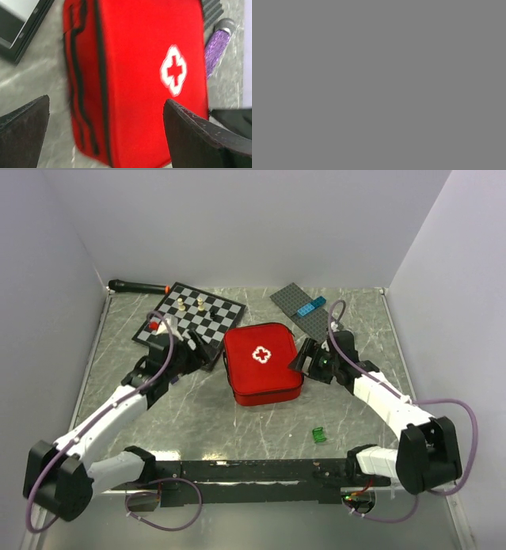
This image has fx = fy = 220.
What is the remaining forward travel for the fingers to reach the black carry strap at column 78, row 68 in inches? 3.9
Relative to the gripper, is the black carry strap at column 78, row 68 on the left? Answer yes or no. yes
